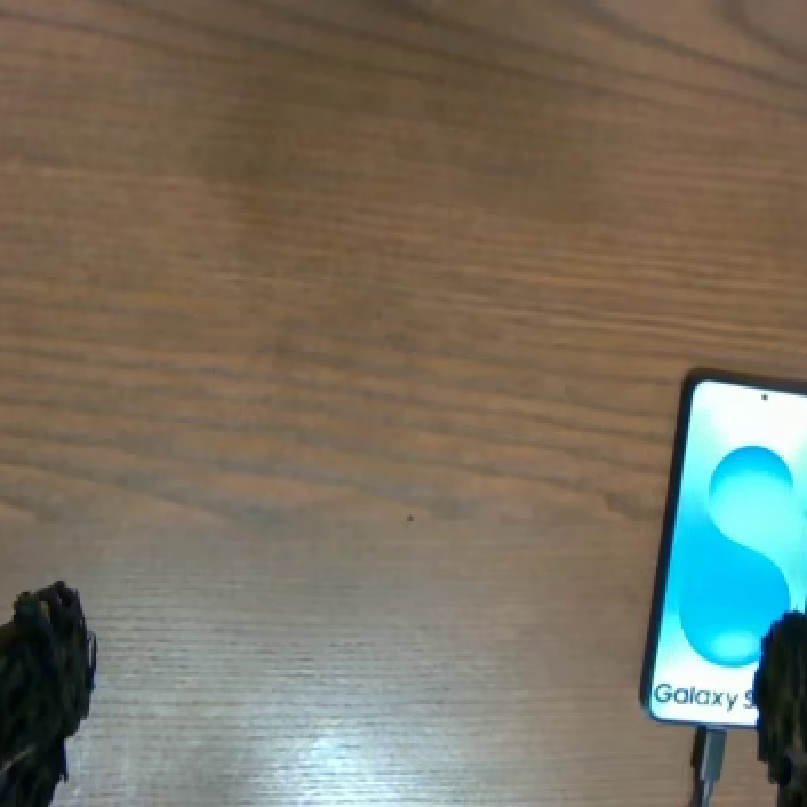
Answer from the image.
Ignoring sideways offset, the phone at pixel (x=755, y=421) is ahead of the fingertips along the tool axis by 23 centimetres.
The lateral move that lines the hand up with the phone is 15 centimetres right.
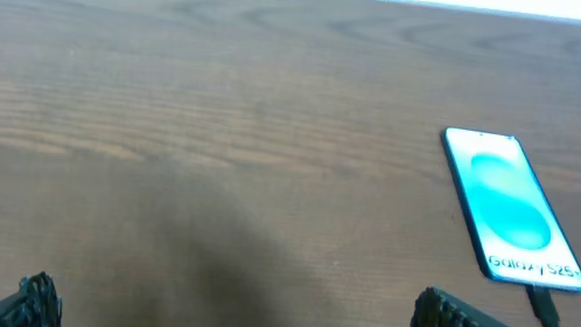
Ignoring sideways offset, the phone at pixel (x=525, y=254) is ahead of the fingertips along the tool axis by 16 centimetres.
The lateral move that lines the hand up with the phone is 22 centimetres right.
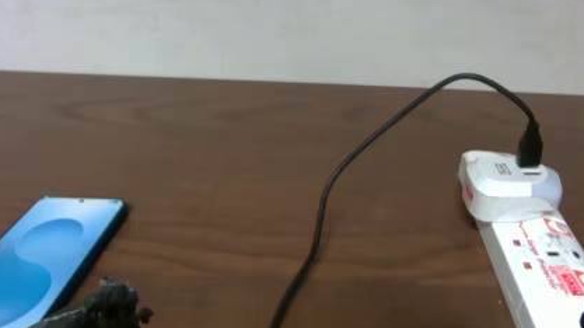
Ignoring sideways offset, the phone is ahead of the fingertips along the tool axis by 16 centimetres.
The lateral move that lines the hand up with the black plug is 13 centimetres right.
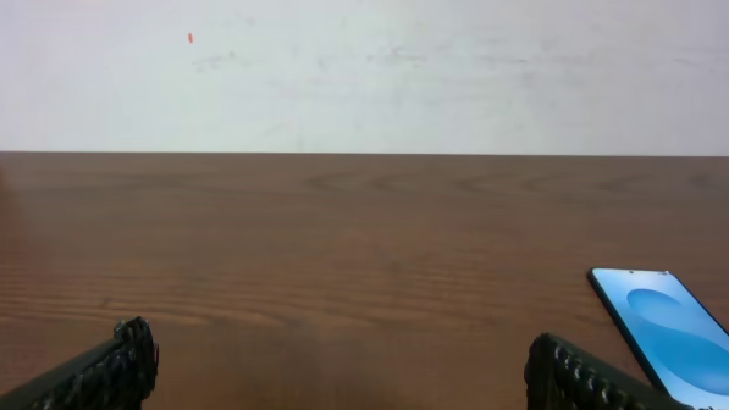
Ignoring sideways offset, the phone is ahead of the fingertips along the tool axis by 16 centimetres.
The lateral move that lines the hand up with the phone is 26 centimetres right.
